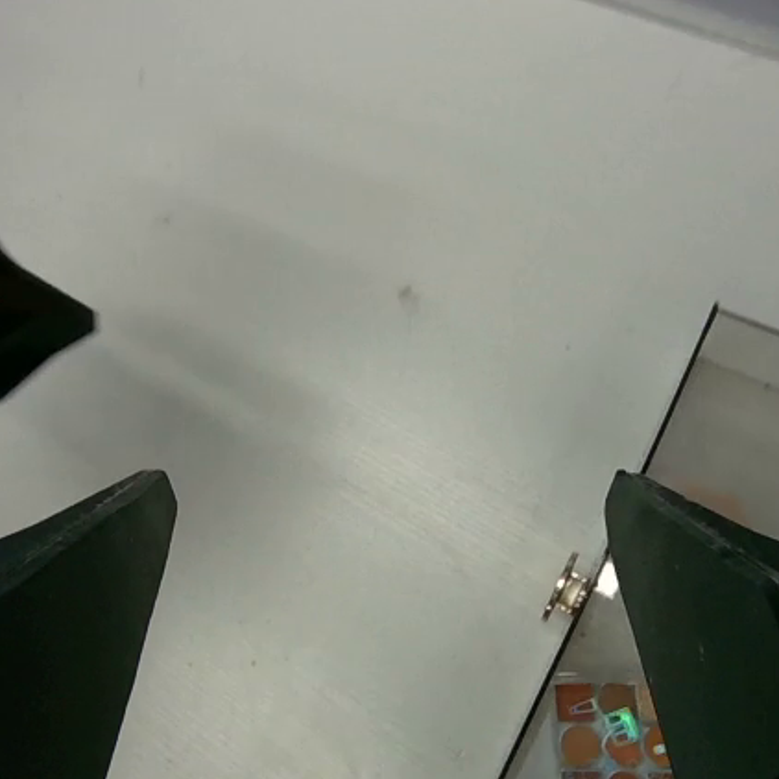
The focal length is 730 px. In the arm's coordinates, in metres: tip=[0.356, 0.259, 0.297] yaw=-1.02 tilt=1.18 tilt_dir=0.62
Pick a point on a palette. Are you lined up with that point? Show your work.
Palette: pixel (610, 748)
Where the gripper would land, going straight down: (479, 577)
Offset right in the picture: about 0.064 m
Offset up in the picture: about -0.090 m
Picture right, in the arm's axes = (cos(yaw), sin(yaw)) = (cos(-1.02), sin(-1.02)) = (0.523, -0.852)
Picture up, in the arm's axes = (-sin(yaw), cos(yaw)) = (0.852, 0.523)
Move = offset right * picture right + offset up * picture up = 0.064 * (0.523, -0.852) + (-0.090) * (0.852, 0.523) = (-0.043, -0.102) m
Goal = tip + move = (0.356, 0.259) + (-0.043, -0.102) = (0.313, 0.157) m
Distance to move = sqrt((-0.043)^2 + (-0.102)^2) = 0.111 m
Lined up (within 0.02 m)? 0.111 >= 0.02, so no
